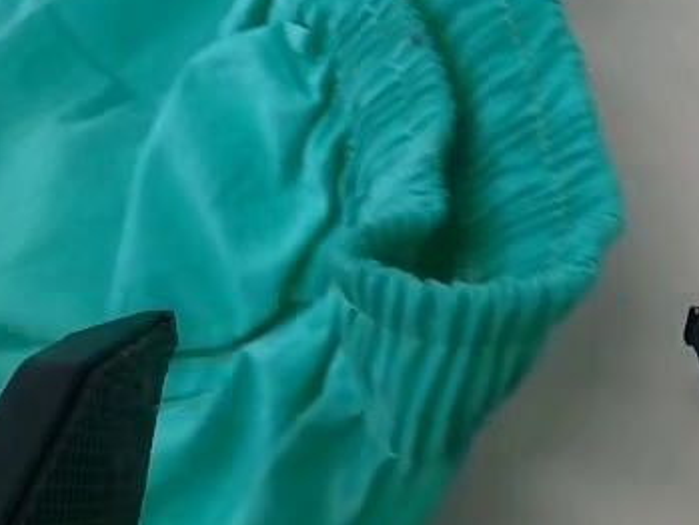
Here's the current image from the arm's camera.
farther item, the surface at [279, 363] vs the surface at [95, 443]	surface at [279, 363]
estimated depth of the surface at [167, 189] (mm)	154
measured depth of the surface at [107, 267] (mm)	165
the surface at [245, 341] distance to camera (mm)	136
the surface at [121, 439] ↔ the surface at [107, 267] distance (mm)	91
